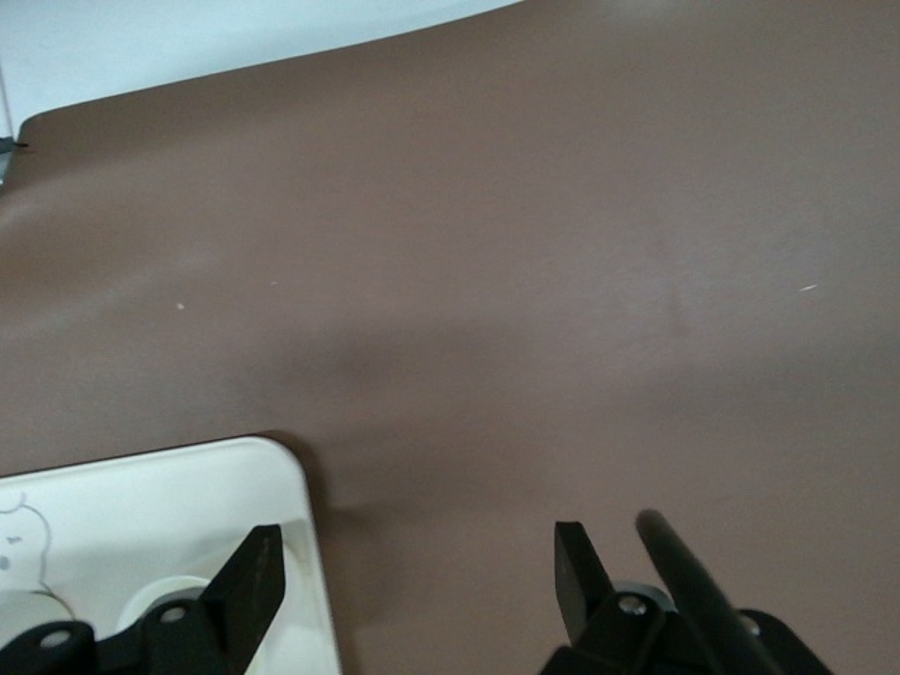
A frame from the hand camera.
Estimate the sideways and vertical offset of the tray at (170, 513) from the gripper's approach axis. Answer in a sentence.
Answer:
In the gripper's own frame, pointing the fingers straight at the tray at (170, 513) calls for a shift of 17.1 cm left and 7.5 cm down.
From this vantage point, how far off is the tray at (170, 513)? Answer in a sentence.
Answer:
Along the camera's viewing axis, the tray at (170, 513) is 35.1 cm out.
